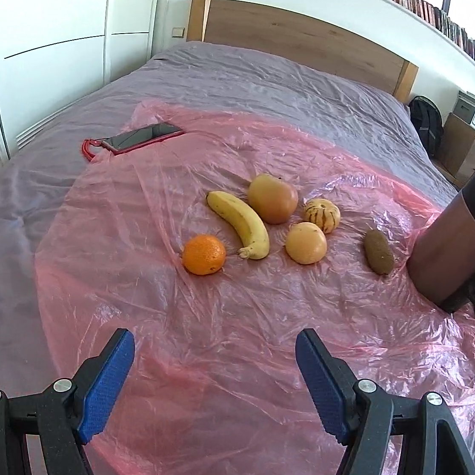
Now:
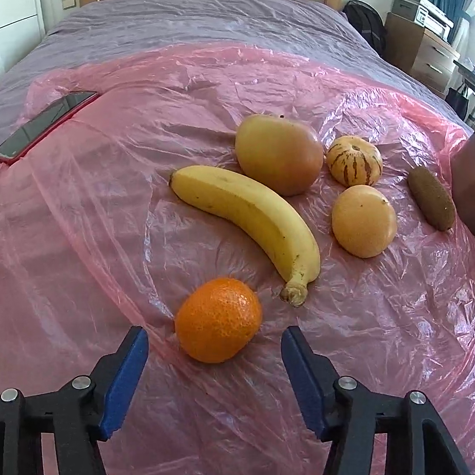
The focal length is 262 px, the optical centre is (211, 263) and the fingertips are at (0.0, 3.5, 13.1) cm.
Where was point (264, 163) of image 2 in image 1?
[259, 201]
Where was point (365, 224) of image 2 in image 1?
[300, 240]
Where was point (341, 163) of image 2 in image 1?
[309, 213]
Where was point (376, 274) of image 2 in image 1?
[302, 272]
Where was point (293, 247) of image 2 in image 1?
[253, 237]
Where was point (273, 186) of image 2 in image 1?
[260, 214]
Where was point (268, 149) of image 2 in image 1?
[263, 193]
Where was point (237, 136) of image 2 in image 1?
[251, 183]
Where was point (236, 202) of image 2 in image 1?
[234, 213]
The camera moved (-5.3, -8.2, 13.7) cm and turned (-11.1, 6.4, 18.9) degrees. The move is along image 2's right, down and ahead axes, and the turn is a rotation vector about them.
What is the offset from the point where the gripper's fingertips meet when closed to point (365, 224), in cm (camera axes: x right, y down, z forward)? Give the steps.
In image 1: (300, 240)
Lens distortion: too large to triangulate
Depth ~ 15.0 cm
Right of the camera ~ 10.2 cm
Down from the camera ~ -2.6 cm
Offset = (right, down, depth) - fingertips = (10.2, -2.6, 15.0) - (0.0, 3.5, 13.1) = (10.2, -6.1, 1.9) cm
Is that point where the fingertips would close? no
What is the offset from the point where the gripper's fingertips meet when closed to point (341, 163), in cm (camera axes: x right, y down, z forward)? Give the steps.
In image 1: (309, 213)
Lens distortion: too large to triangulate
Depth ~ 19.1 cm
Right of the camera ~ 11.1 cm
Down from the camera ~ -8.5 cm
Offset = (right, down, depth) - fingertips = (11.1, -8.5, 19.1) - (0.0, 3.5, 13.1) = (11.1, -12.0, 6.0) cm
Is that point where the fingertips would close? no
